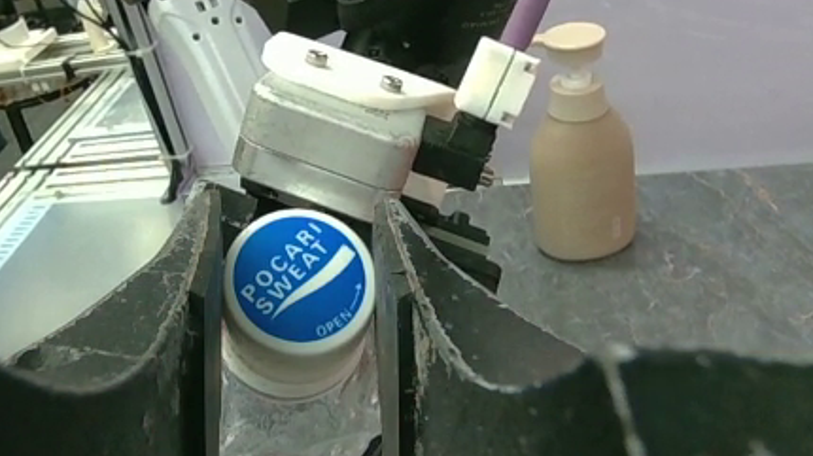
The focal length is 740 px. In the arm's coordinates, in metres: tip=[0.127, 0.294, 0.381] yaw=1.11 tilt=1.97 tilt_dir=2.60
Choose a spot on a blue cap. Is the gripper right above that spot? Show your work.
Blue cap: pixel (299, 279)
Spot straight below the gripper: below the picture
Gap right in the picture ≈ 0.000 m
Gap up in the picture ≈ -0.025 m, ignoring height (the point only appears above the landing spot because of the viewpoint)
Picture right, in the arm's axes = (cos(yaw), sin(yaw)) = (cos(1.11), sin(1.11)) = (0.445, 0.896)
Picture up, in the arm's axes = (-sin(yaw), cos(yaw)) = (-0.896, 0.445)
Move = gap right × picture right + gap up × picture up = 0.000 × (0.445, 0.896) + (-0.025) × (-0.896, 0.445) = (0.022, -0.011) m
New position = tip + move = (0.127, 0.294) + (0.022, -0.011) = (0.149, 0.283) m
Length of the move = √(0.022² + (-0.011)²) = 0.025 m
Lined up (within 0.02 m)? 0.025 ≥ 0.02, so no
